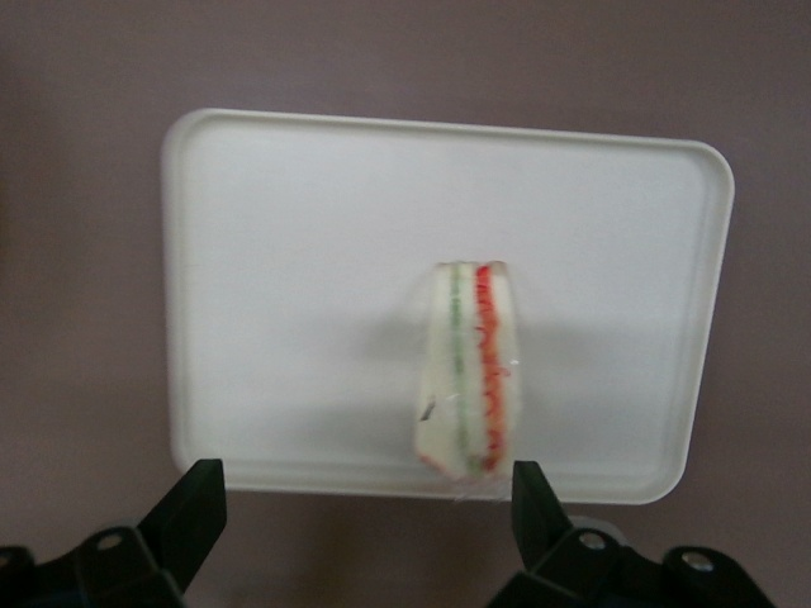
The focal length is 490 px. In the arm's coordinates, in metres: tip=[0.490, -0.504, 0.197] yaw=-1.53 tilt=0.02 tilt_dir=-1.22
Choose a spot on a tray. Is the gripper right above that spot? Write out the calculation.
Tray: pixel (311, 224)
Where the gripper would land: (385, 341)
Error right in the image ≈ -0.050 m
Error up in the image ≈ 0.082 m
Image right, in the arm's axes = (cos(yaw), sin(yaw)) = (cos(-1.53), sin(-1.53)) = (0.041, -0.999)
Image up, in the arm's axes = (-sin(yaw), cos(yaw)) = (0.999, 0.041)
Move = error right * image right + error up * image up = -0.050 * (0.041, -0.999) + 0.082 * (0.999, 0.041) = (0.080, 0.053) m
New position = tip + move = (0.490, -0.504) + (0.080, 0.053) = (0.570, -0.451) m
Length of the move = sqrt(0.080^2 + 0.053^2) = 0.096 m
Lined up (within 0.02 m)? 0.096 >= 0.02, so no
